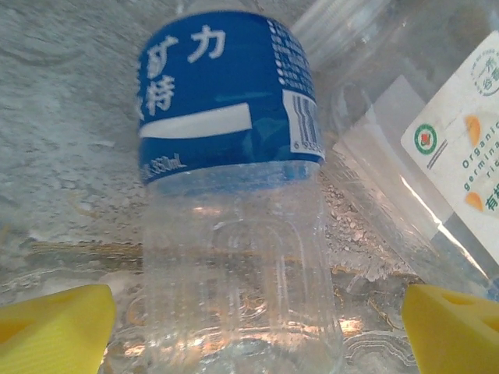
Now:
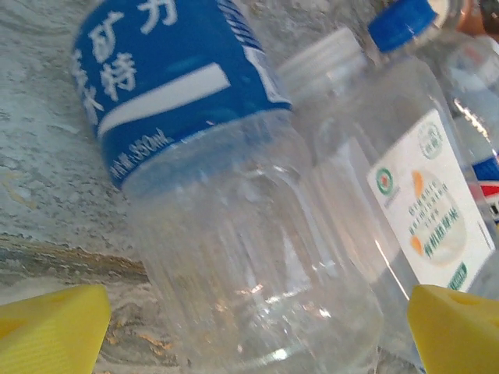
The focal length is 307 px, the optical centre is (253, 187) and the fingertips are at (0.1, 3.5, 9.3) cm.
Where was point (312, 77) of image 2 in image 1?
[330, 32]
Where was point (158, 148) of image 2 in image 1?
[173, 169]
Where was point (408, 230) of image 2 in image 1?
[462, 186]
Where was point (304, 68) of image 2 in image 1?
[320, 22]
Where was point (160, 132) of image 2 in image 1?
[176, 156]
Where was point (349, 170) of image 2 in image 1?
[378, 136]
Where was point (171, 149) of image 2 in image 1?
[184, 174]
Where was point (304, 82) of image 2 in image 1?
[322, 41]
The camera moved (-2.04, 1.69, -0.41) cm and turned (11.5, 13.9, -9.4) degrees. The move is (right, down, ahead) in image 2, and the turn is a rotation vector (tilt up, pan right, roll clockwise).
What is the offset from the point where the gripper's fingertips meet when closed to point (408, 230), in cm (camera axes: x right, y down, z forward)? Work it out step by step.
Match in image 1: (462, 186)
Lens distortion: small
With the camera's turn undone = (462, 186) rotated by (-11.5, -13.9, 9.4) degrees = (364, 270)
Parallax in x = 364 - 408 = -44 px
Pixels from centre = 364 - 253 = 111 px
Depth = (focal length × move right - pixels from centre × move ahead) / parallax = (307 × (-2.04) - 111 × (-0.41)) / (-44) = (-626.28 - (-45.51)) / (-44) = -580.77 / (-44) = 13.2 cm
Right of the camera = (x - centre x) × depth / focal length = (408 - 253) × 13.2 / 307 = 6.7 cm
Down from the camera = (y - centre y) × depth / focal length = (230 - 187) × 13.2 / 307 = 1.8 cm
Offset = (right, down, depth) - fingertips = (6.7, 1.8, 13.2) - (0.1, 3.5, 9.3) = (6.6, -1.7, 3.9) cm
Between the fingers? no
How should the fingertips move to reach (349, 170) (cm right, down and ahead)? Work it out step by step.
Match in image 1: (378, 136)
Lens distortion: small
With the camera's turn undone = (378, 136) rotated by (-11.5, -13.9, 9.4) degrees = (298, 213)
Parallax in x = 298 - 349 = -51 px
Pixels from centre = 298 - 253 = 45 px
Depth = (focal length × move right - pixels from centre × move ahead) / parallax = (307 × (-2.04) - 45 × (-0.41)) / (-51) = (-626.28 - (-18.45)) / (-51) = -607.83 / (-51) = 11.9 cm
Right of the camera = (x - centre x) × depth / focal length = (349 - 253) × 11.9 / 307 = 3.7 cm
Down from the camera = (y - centre y) × depth / focal length = (170 - 187) × 11.9 / 307 = -0.7 cm
Offset = (right, down, depth) - fingertips = (3.7, -0.7, 11.9) - (0.1, 3.5, 9.3) = (3.6, -4.2, 2.6) cm
Between the fingers? no
